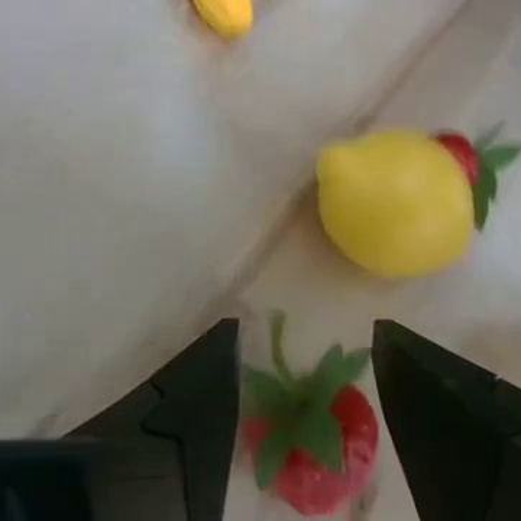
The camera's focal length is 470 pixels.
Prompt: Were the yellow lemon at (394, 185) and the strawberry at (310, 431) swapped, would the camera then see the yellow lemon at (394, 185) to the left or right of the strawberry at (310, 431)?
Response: Left.

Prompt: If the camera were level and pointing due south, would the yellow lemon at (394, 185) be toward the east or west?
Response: West.

